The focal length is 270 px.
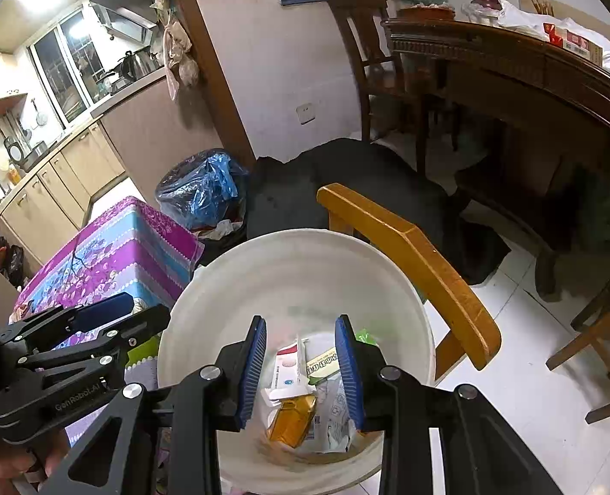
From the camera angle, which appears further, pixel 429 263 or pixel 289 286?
pixel 289 286

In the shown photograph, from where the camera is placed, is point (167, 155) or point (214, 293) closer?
point (214, 293)

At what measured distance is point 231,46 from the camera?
0.787 meters

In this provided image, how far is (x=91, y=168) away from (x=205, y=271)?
281.6cm

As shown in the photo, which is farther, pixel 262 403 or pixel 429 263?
pixel 262 403

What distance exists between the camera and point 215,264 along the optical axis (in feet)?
0.879

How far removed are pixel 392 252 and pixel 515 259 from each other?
83.2 cm

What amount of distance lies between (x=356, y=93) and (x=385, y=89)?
201 millimetres

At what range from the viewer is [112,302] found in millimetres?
160

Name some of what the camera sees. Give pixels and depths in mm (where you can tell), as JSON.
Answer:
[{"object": "dark wooden table", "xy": [516, 70]}, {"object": "carton", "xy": [289, 366], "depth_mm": 333}, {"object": "white printed wrapper", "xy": [336, 414], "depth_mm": 266}]

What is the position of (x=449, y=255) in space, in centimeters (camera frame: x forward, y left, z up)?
(74.7, -45.8, -2.3)

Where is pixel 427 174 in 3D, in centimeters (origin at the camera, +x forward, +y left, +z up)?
(112.6, -58.3, 34.9)

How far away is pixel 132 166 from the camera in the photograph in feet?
3.521

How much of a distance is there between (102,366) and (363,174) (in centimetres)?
101.4

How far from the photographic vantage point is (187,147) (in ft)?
3.908

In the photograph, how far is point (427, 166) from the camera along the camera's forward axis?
3.821ft

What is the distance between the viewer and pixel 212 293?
273 mm

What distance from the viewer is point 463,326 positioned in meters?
0.181
